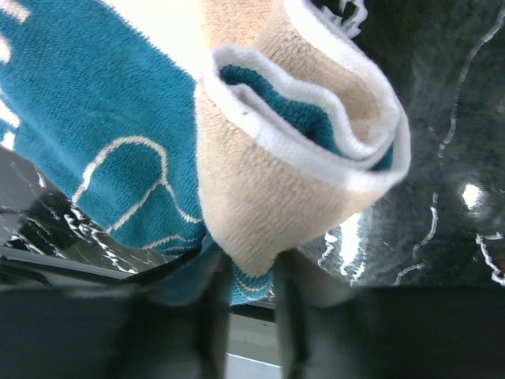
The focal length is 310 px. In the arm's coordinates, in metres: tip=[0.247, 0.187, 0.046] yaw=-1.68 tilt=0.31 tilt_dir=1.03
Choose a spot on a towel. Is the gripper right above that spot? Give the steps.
Towel: at (245, 136)
Spot straight below the gripper: (271, 181)
Error right in the image ≈ 0.005 m (as if seen from straight overhead; perspective puts the point's pixel left of the landing spot)
Error up in the image ≈ 0.067 m
Image right, in the arm's axes = (cos(yaw), sin(yaw)) = (cos(-1.68), sin(-1.68)) = (-0.109, -0.994)
Image up, in the arm's axes = (-sin(yaw), cos(yaw)) = (0.994, -0.109)
Move = error right × image right + error up × image up = 0.005 × (-0.109, -0.994) + 0.067 × (0.994, -0.109) = (0.066, -0.012) m
Goal = tip + move = (0.247, 0.187) + (0.066, -0.012) = (0.313, 0.175) m
Length of the move = √(0.066² + (-0.012)²) = 0.067 m
Lined up (within 0.02 m)? 0.067 ≥ 0.02, so no
